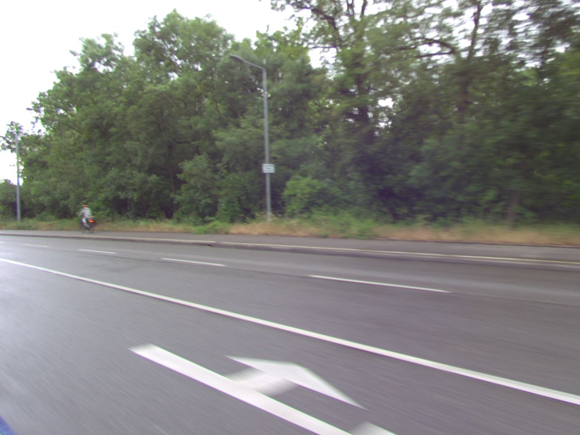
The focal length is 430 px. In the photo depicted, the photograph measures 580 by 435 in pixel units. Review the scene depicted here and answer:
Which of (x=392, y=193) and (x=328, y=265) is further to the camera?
(x=392, y=193)

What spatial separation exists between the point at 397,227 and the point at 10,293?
1196cm

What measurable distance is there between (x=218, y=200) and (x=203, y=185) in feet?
5.67

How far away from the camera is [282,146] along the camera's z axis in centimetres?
2351

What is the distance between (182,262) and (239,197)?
12181mm

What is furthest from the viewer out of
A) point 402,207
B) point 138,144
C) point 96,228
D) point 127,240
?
point 138,144

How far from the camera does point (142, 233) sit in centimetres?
2725

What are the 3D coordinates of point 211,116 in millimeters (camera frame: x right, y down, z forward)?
(-4647, -5887, 26217)

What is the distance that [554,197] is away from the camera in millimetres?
13455

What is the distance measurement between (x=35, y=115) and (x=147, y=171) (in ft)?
79.6

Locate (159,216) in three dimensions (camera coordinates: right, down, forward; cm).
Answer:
(-898, -9, 3086)

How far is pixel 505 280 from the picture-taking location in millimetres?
7904

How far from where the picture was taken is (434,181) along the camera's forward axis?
16759mm

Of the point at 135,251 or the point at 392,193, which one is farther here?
the point at 392,193

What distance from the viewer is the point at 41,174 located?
150ft

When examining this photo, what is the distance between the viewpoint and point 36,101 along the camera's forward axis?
153ft

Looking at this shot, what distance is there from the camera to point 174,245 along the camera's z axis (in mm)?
19092

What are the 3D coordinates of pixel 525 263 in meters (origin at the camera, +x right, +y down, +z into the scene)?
(5.17, 0.99, 9.07)

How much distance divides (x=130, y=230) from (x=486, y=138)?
22.5 m

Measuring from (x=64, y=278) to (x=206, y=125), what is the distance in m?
18.0

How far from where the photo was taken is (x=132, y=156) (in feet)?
107

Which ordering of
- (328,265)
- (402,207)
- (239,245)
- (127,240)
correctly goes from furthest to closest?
(127,240), (402,207), (239,245), (328,265)
